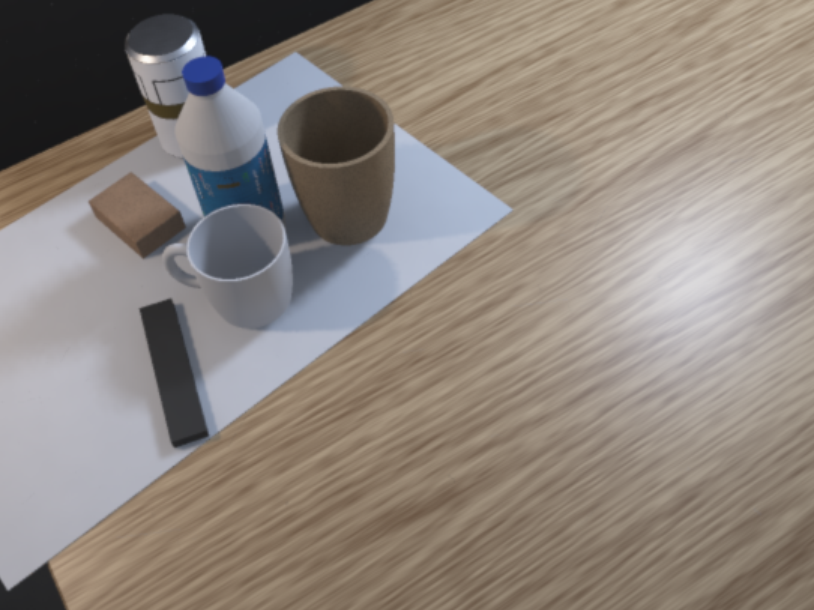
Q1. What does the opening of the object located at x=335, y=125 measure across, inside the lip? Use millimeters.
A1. 86

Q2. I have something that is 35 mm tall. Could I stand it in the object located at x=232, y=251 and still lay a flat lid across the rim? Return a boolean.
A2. true

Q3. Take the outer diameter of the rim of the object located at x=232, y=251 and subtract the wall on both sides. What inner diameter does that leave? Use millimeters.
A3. 75

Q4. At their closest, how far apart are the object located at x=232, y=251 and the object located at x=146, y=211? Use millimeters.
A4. 54

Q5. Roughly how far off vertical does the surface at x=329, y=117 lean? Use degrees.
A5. 3

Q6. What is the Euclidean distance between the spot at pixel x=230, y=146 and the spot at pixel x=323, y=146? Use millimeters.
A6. 119

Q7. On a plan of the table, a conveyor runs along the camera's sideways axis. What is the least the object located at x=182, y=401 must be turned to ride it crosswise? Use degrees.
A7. 16

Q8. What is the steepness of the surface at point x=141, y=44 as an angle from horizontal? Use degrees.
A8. 1

